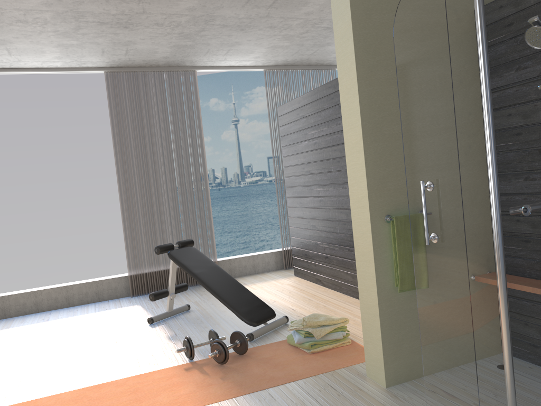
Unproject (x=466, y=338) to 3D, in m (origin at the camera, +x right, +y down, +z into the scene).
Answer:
(0.86, 0.59, 2.06)

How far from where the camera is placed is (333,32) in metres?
5.09

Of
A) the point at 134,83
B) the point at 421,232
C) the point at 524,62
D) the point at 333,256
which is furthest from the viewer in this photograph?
the point at 134,83

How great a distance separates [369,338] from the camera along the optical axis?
109 inches

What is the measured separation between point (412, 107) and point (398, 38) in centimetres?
35

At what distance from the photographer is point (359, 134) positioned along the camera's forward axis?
103 inches

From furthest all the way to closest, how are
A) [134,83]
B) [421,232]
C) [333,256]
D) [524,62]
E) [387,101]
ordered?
[134,83] > [333,256] > [387,101] > [421,232] > [524,62]

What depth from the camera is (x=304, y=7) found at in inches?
167

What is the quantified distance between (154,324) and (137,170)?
2.08 metres

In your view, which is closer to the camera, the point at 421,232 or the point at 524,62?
the point at 524,62

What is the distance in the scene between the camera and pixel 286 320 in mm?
4003

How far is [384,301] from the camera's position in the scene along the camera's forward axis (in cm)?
265

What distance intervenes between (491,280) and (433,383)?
0.71 meters

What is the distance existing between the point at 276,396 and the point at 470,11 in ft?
7.16

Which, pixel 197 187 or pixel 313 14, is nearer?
pixel 313 14

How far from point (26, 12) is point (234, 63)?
268 centimetres

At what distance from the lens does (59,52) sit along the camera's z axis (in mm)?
4790

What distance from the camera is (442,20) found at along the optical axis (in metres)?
1.97

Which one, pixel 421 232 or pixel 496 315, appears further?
pixel 421 232

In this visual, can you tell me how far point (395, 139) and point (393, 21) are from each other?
0.67m

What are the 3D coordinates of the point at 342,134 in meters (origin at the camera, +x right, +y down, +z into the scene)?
(0.69, -0.66, 4.49)

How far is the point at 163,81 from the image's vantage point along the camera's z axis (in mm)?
5823

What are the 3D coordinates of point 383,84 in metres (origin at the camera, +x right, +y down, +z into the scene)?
(0.64, -0.67, 2.64)
